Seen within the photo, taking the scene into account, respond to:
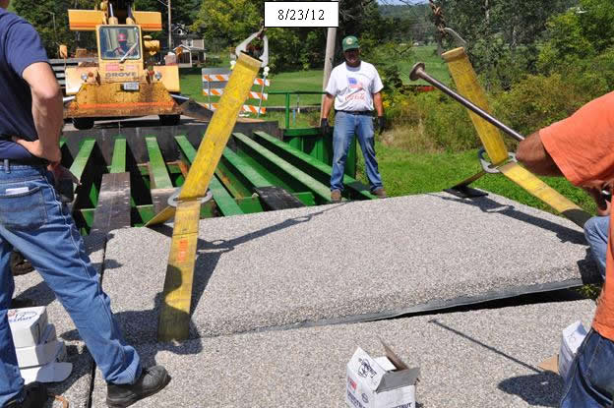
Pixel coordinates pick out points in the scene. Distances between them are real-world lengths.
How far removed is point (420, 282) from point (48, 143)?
7.99ft

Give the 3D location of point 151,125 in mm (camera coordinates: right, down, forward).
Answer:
(-3631, -1833, 13539)

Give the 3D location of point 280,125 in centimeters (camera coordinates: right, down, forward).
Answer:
(-86, -259, 1916)

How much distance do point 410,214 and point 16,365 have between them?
363 centimetres

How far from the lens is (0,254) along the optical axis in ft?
8.02

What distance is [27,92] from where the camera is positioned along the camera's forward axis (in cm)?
234

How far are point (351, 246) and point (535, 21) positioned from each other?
148 feet

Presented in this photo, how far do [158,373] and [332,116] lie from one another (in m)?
12.3

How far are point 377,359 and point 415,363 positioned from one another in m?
0.50

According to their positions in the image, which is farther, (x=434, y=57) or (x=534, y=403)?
(x=434, y=57)

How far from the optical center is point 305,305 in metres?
3.55

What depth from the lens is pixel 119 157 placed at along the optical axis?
8.27 m

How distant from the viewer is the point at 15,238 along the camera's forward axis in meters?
2.37

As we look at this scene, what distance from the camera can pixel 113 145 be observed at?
9664 mm

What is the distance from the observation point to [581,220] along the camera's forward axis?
4434mm

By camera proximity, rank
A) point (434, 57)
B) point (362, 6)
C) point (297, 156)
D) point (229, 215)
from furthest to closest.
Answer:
1. point (434, 57)
2. point (362, 6)
3. point (297, 156)
4. point (229, 215)

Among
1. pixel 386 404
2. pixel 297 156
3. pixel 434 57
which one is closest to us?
pixel 386 404

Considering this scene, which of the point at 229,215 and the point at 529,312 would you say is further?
the point at 229,215

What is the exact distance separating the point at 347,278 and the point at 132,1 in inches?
472

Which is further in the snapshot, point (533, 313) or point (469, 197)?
point (469, 197)

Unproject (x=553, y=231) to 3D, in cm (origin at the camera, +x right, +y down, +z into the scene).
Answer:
(199, 22, 468)

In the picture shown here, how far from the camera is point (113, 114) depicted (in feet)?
39.0

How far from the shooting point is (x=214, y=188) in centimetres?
690
